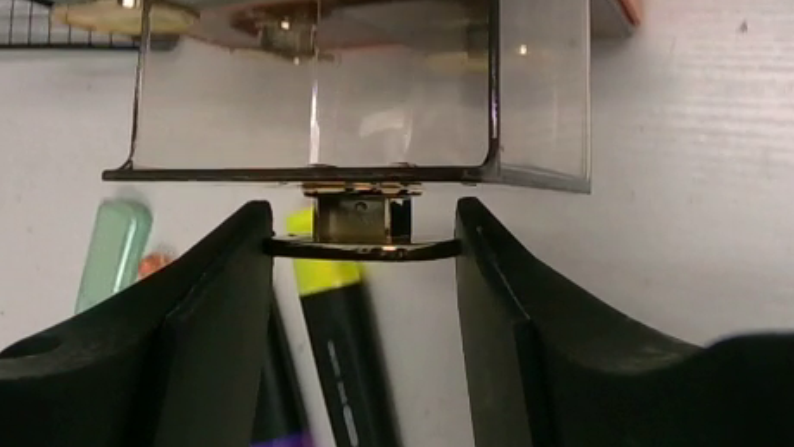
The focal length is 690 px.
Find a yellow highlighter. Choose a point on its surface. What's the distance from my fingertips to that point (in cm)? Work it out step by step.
Where the fingertips would meet: at (366, 214), depth ≈ 14.9 cm
Yellow highlighter: at (335, 297), depth ≈ 25.7 cm
Forward = object depth - fingertip depth = 25.7 - 14.9 = 10.8 cm
Right of the fingertips ≈ -1.5 cm
Down from the fingertips ≈ 4.6 cm
Distance = sqrt(forward^2 + right^2 + down^2) = sqrt(10.8^2 + (-1.5)^2 + 4.6^2) = 11.8 cm
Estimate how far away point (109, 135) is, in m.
0.346
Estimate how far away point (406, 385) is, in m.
0.256
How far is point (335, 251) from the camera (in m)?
0.125
